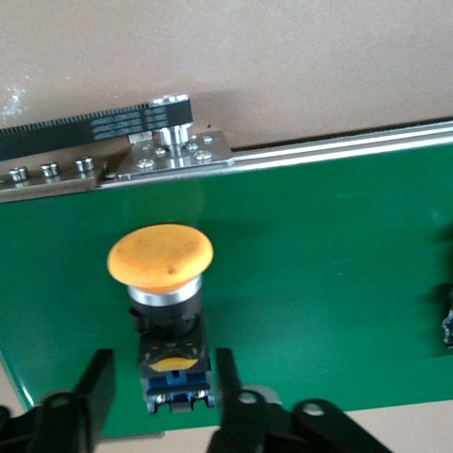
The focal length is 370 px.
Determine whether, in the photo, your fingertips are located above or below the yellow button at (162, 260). below
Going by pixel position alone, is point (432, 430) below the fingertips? yes
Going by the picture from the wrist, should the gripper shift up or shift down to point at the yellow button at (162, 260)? up
